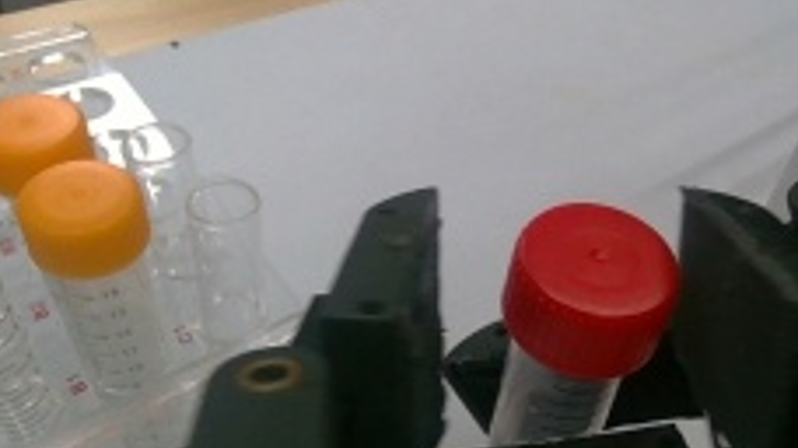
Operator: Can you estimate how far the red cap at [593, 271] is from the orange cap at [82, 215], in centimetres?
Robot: That's roughly 9.5 centimetres.
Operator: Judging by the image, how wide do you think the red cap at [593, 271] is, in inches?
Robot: Close to 0.7 inches.
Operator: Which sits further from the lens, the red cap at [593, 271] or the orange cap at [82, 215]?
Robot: The orange cap, it's more distant.
